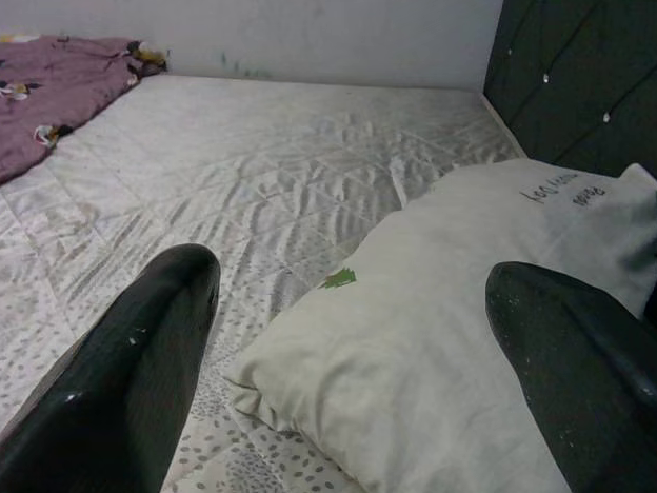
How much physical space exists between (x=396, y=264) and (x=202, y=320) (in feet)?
1.170

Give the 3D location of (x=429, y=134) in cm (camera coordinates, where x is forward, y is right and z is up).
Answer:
(108.9, 25.8, 28.8)

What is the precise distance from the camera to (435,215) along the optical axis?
0.502 meters

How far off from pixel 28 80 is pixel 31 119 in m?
0.291

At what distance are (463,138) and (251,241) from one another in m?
0.648

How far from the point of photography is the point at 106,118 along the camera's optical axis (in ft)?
3.638

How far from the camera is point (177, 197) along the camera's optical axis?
0.812 meters

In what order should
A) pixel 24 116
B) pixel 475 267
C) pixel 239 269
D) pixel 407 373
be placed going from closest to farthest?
pixel 407 373 < pixel 475 267 < pixel 239 269 < pixel 24 116

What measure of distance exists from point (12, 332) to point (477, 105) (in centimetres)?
121.9

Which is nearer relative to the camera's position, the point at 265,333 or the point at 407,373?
the point at 407,373

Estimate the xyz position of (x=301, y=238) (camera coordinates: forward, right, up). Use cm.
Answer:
(72.4, -4.6, 1.4)

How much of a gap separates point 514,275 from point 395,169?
868mm

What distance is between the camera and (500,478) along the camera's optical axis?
284 millimetres

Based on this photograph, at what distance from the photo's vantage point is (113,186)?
0.838 metres

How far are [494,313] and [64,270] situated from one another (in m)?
0.697

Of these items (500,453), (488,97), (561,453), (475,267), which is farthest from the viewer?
(488,97)

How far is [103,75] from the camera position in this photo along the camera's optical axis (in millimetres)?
1290

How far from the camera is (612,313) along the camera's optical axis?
71 millimetres

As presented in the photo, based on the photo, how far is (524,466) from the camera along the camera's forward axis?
0.285 metres

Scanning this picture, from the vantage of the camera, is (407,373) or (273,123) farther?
(273,123)

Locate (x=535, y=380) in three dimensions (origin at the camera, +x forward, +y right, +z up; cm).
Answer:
(8.5, 4.1, -2.7)

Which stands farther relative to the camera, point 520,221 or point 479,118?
point 479,118

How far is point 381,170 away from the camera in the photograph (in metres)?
0.930
